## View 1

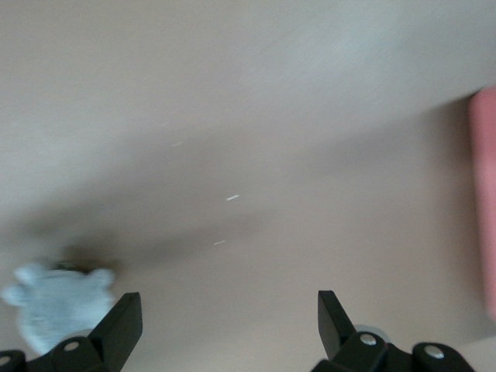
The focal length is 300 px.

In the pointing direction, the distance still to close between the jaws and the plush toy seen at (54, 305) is sixteen centimetres.
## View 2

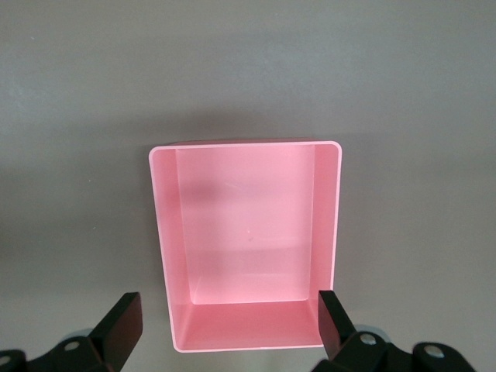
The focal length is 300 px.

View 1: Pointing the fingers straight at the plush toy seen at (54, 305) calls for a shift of twenty-one centimetres to the left and nine centimetres down.
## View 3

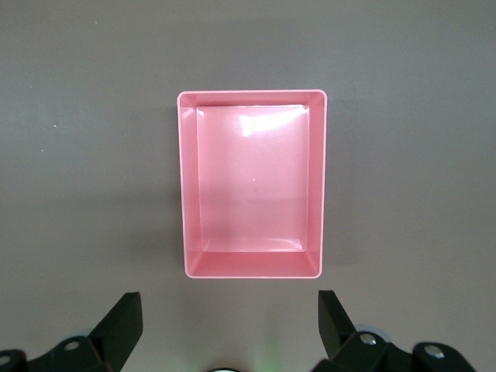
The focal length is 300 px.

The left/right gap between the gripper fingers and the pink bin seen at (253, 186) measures two centimetres to the right.
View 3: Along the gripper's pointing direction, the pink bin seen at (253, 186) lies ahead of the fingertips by forty-four centimetres.
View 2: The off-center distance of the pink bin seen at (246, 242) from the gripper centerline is one centimetre to the right.
